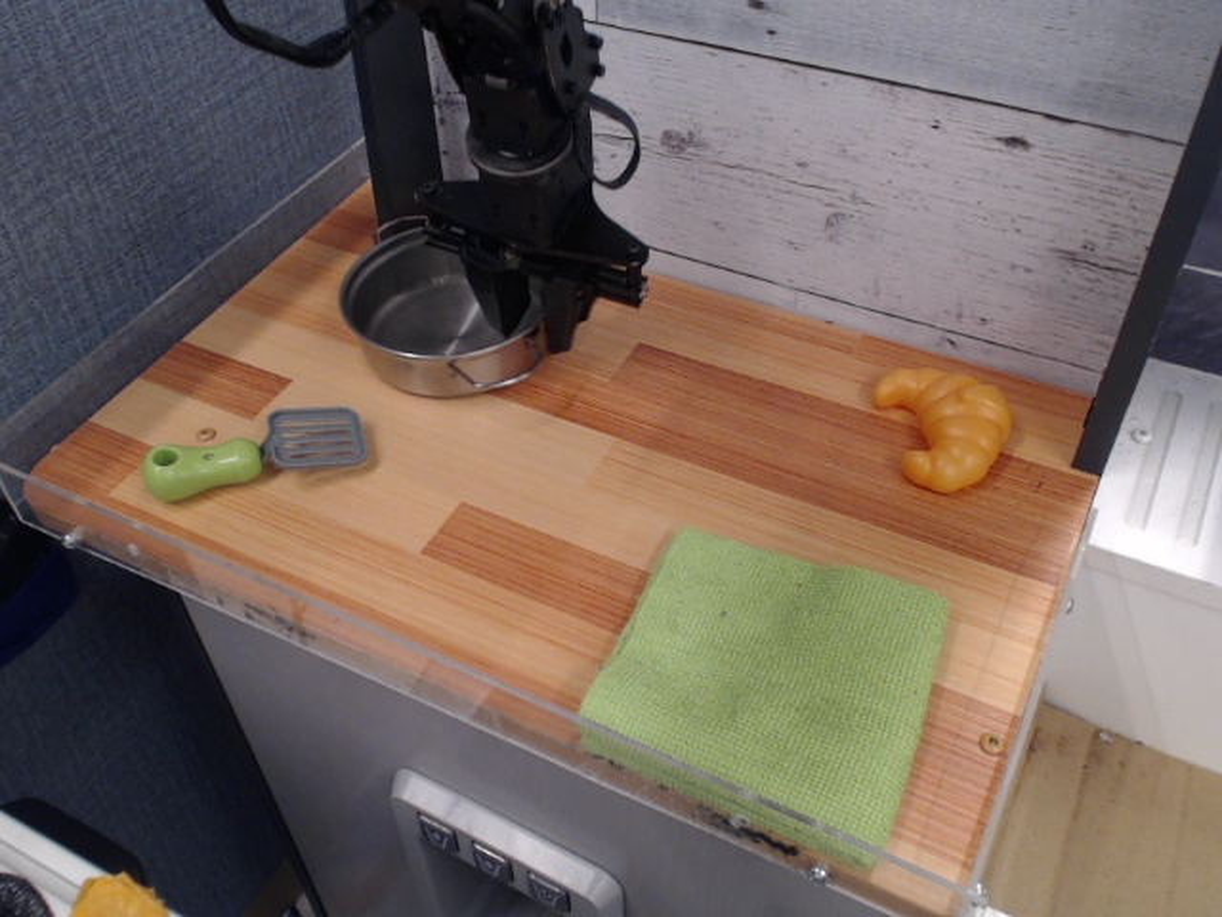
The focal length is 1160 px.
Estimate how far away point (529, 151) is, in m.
0.420
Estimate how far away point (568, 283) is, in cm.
47.2
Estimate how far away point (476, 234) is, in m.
0.482
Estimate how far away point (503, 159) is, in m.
0.426
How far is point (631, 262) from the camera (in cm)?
45.7
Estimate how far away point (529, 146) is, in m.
0.417
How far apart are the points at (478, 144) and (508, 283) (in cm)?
8.8
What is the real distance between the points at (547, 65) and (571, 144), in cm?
4.9
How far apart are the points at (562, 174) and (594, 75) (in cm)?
4.0
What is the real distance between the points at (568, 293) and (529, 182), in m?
0.060
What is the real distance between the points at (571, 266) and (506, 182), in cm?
5.7
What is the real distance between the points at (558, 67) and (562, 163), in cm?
4.6
